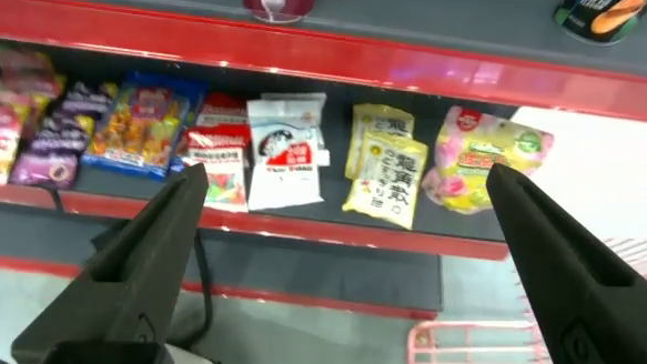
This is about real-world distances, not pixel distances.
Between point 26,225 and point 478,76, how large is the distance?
122.2 centimetres

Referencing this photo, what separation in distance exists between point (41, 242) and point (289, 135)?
818 mm

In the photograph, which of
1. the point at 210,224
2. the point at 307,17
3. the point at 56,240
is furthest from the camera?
the point at 56,240

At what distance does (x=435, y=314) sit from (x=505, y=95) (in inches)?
32.85

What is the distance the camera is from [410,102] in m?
0.813

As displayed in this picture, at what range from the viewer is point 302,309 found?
106.7 cm

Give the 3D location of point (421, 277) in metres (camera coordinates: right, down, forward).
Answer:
(0.280, 0.279, 1.043)

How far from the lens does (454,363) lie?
1009 millimetres

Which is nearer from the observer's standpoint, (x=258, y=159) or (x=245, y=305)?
(x=258, y=159)

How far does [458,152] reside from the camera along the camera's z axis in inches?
24.48

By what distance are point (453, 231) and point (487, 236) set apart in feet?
0.218

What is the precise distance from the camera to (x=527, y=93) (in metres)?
0.339

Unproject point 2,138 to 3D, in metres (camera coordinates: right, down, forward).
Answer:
(-0.621, -0.086, 0.691)

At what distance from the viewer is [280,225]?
2.269 ft

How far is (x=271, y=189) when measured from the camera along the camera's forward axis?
68.8 centimetres

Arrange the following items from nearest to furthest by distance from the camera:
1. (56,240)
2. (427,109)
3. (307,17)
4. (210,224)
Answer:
(307,17), (210,224), (427,109), (56,240)

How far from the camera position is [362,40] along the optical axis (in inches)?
12.50

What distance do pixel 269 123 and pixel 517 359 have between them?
97.5 centimetres

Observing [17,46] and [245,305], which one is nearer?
[17,46]

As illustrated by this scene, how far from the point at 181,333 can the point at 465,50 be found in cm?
103.3

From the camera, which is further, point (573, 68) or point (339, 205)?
point (339, 205)

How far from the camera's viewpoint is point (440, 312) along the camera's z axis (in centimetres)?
101.7

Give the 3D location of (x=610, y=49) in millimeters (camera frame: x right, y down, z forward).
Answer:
(259, -120, 334)
